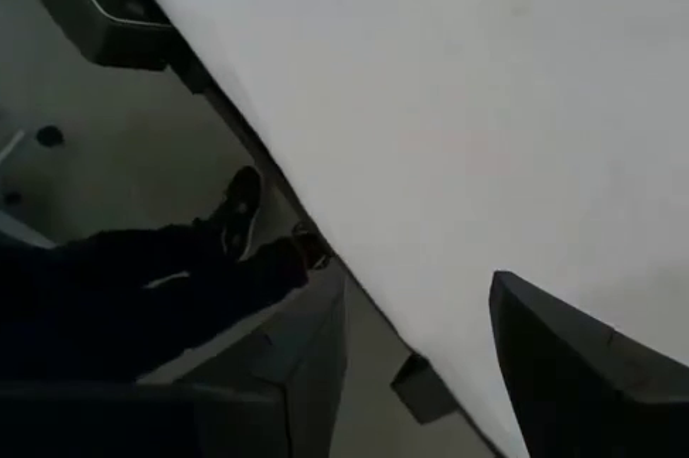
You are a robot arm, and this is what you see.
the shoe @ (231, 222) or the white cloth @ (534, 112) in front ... the white cloth
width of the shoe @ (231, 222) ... 10.2 cm
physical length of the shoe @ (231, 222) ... 22.4 cm
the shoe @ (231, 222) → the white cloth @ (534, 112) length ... 109.3 cm
